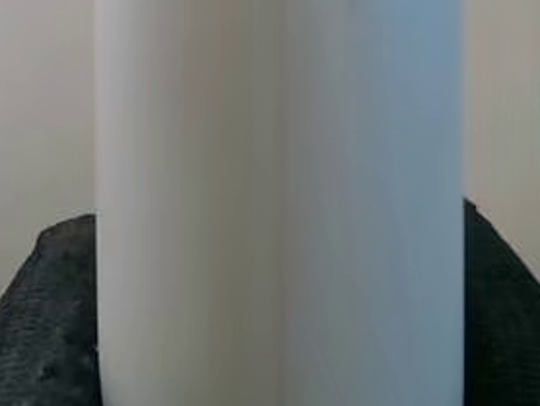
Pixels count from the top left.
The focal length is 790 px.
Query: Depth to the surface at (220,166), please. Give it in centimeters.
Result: About 5.8 cm.
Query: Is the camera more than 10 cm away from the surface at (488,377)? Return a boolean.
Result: False
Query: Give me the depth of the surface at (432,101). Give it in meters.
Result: About 0.062 m.
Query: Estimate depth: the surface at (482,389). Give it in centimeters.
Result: About 6.4 cm.
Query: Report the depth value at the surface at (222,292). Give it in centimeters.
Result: About 5.8 cm.
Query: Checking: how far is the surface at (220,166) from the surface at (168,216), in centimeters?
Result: About 0.6 cm.
